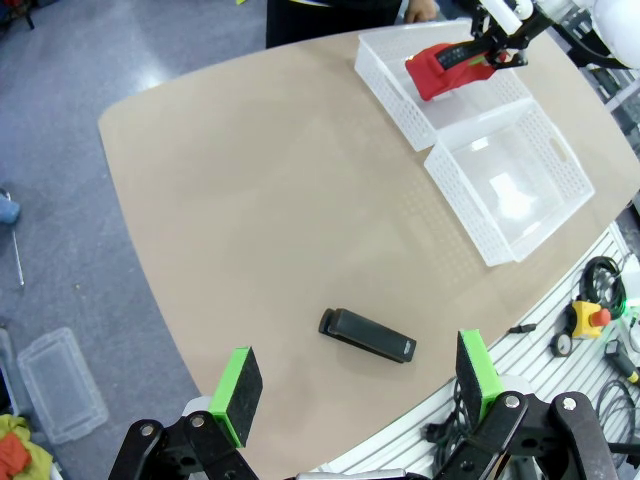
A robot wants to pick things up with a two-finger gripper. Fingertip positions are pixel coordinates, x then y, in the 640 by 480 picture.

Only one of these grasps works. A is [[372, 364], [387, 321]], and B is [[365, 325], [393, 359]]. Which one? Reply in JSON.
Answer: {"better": "A", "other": "too_narrow"}

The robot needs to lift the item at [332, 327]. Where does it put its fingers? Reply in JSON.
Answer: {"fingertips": [[360, 356], [375, 318]]}

